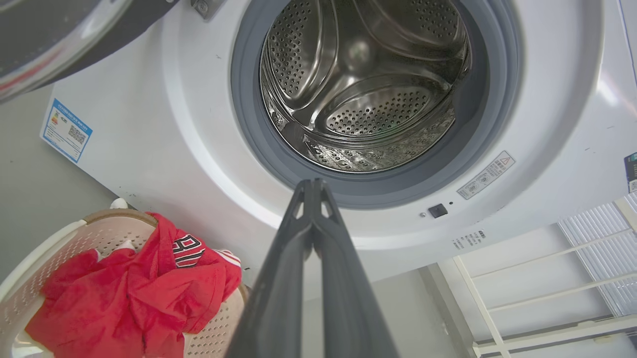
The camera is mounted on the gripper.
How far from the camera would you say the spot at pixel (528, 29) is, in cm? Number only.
23.8
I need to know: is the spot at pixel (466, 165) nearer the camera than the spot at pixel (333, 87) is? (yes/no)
yes
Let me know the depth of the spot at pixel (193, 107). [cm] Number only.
34.6
